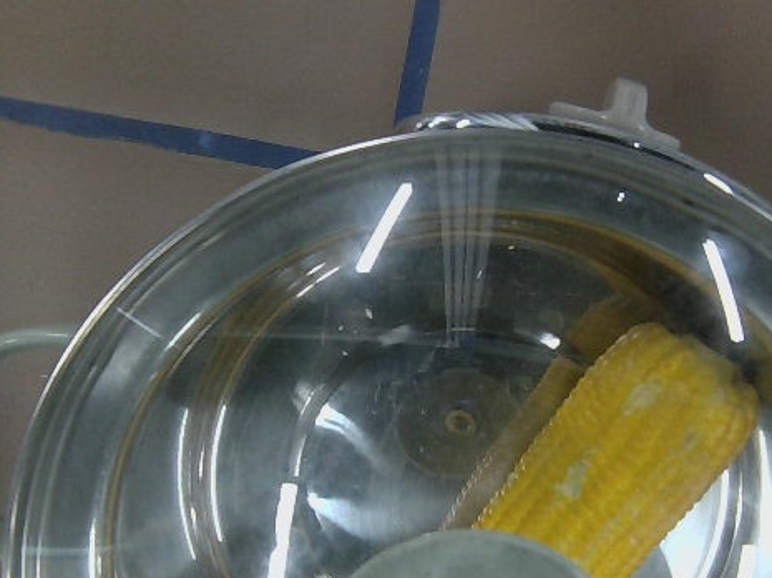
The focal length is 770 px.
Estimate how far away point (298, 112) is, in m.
0.310
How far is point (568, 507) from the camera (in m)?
0.238
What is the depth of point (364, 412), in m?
0.267
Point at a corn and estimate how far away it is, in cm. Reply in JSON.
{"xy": [661, 414], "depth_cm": 22.8}
